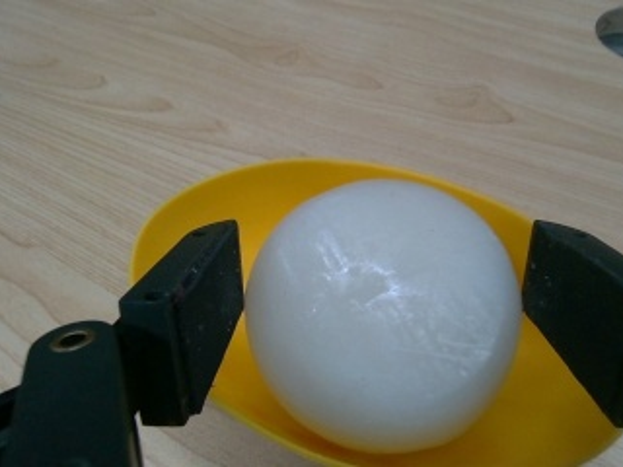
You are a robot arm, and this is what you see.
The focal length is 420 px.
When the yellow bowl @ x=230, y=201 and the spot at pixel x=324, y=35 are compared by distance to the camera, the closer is the yellow bowl @ x=230, y=201.
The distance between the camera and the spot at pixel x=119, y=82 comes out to twenty-five centimetres.
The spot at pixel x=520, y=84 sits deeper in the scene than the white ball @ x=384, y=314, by fourteen centimetres.
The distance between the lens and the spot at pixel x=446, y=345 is seven centimetres.
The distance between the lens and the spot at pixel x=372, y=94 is twenty-two centimetres.
